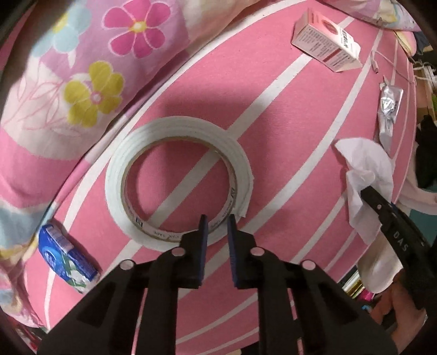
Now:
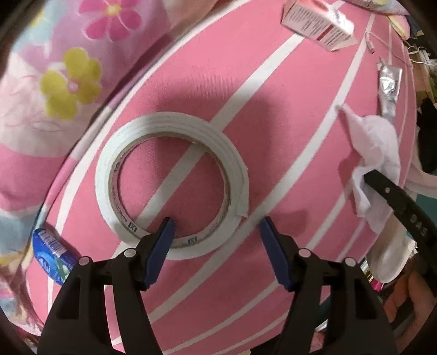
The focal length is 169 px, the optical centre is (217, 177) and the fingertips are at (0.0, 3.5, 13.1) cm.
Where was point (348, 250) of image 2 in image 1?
[339, 257]
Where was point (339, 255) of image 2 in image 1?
[330, 262]
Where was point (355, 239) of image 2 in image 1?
[347, 248]
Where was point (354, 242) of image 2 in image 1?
[345, 251]
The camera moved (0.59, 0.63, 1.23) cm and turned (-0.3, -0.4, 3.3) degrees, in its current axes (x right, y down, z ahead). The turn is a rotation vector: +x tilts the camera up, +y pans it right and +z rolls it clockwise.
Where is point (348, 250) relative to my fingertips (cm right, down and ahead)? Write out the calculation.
In image 1: (339, 257)
Lens distortion: too large to triangulate
Estimated depth ≈ 13.8 cm
Right of the camera ≈ 15.2 cm
Down from the camera ≈ 8.4 cm
Offset = (right, down, depth) - fingertips = (15.2, 8.4, 13.8) - (0.0, 3.5, 13.1) = (15.2, 4.9, 0.7) cm
Between the fingers? no
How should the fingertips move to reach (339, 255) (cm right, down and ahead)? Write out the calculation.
In image 1: (330, 262)
Lens distortion: too large to triangulate
Estimated depth ≈ 13.7 cm
Right of the camera ≈ 13.7 cm
Down from the camera ≈ 8.8 cm
Offset = (right, down, depth) - fingertips = (13.7, 8.8, 13.7) - (0.0, 3.5, 13.1) = (13.7, 5.3, 0.6) cm
Between the fingers? no
